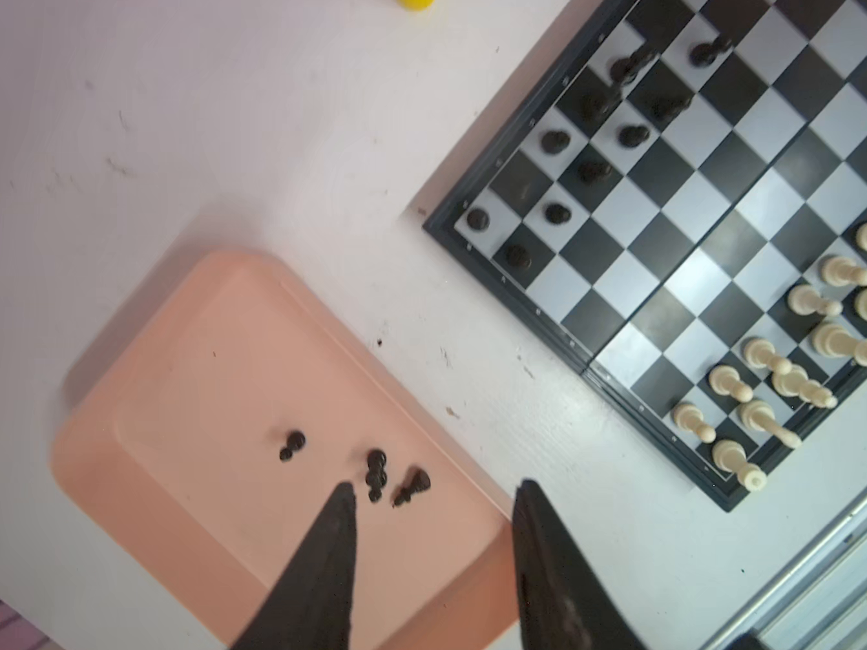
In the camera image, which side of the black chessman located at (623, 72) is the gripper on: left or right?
left

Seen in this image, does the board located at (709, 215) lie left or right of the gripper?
right

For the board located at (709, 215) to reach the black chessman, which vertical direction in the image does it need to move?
up

